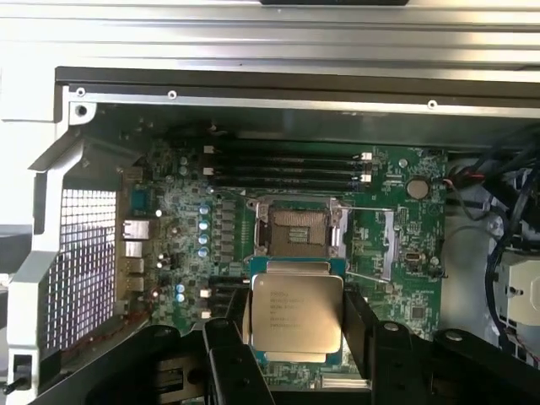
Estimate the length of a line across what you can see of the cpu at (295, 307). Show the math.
Physical span ≈ 4.3 cm
Edges: (293, 362), (297, 259)
Span in the image = sqrt((297 - 293)^2 + (362 - 259)^2) = 103 px
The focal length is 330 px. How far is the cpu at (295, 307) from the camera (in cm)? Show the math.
Depth = focal length * physical span / span in the image = 330 * 4.3 / 103 = 13.8 cm
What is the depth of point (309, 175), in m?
0.326
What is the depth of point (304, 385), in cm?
33.1
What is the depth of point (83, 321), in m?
0.239
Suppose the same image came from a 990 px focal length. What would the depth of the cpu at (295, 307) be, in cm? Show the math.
Depth = focal length * physical span / span in the image = 990 * 4.3 / 103 = 41.3 cm
